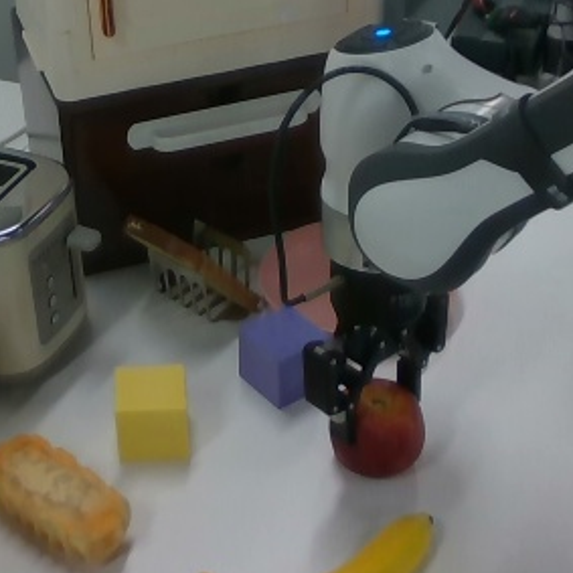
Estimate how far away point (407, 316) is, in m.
0.95
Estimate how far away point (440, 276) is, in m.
0.77
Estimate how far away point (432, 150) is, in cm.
76.3
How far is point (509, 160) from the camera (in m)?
0.72
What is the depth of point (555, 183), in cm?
70.6
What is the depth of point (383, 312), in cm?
94.7
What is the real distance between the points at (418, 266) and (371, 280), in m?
0.16
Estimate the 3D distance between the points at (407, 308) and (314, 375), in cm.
9.1
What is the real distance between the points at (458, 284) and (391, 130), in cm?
13.1
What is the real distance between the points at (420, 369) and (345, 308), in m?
0.12
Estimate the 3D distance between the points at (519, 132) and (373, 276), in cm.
25.3
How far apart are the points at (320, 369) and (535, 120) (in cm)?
32.9
